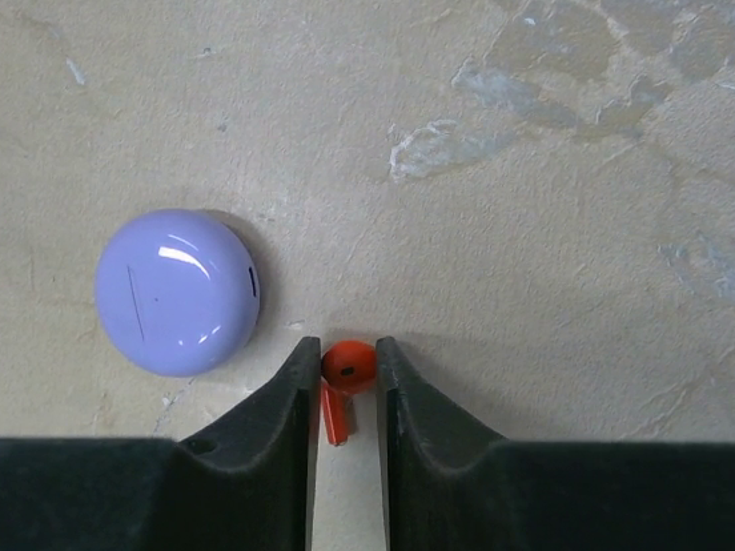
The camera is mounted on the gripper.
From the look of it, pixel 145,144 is 6.4 inches from the camera.
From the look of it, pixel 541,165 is 5.5 inches from the camera.
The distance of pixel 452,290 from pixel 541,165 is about 1.6 inches.
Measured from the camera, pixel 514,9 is 5.4 inches away.
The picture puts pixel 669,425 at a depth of 5.5 inches.
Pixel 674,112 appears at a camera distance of 5.2 inches.
